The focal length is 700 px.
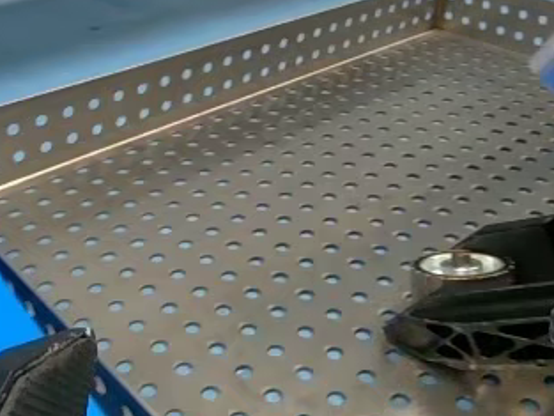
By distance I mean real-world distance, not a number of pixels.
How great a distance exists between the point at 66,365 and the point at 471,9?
48.3 centimetres

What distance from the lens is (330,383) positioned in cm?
23.9

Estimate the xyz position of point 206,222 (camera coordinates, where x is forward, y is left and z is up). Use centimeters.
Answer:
(32.0, 3.2, -0.7)

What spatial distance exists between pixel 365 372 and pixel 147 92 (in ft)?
0.695

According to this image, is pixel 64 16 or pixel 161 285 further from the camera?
pixel 64 16

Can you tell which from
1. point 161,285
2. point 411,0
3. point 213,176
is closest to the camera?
point 161,285

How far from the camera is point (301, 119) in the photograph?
0.410 meters

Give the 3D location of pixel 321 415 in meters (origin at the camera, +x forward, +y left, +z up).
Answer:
(0.227, -0.015, -0.069)

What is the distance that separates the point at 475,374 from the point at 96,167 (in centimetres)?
21.8

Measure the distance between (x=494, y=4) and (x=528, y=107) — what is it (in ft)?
0.362

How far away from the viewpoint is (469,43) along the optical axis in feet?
1.689

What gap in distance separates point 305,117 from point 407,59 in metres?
0.117

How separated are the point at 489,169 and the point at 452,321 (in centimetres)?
15.7

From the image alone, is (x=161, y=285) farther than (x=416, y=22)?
No

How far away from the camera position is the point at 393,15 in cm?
49.9

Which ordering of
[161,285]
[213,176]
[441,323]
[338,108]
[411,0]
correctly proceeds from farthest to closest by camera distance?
[411,0] → [338,108] → [213,176] → [161,285] → [441,323]

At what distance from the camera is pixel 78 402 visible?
0.314ft

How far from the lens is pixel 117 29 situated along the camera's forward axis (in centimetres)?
52.1

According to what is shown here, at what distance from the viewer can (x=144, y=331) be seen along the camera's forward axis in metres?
0.259

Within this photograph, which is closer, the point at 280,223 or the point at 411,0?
the point at 280,223

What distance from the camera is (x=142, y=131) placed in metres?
0.392

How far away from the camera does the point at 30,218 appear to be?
321 mm

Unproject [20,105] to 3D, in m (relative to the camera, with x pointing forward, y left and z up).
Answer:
(0.340, 0.126, 0.050)
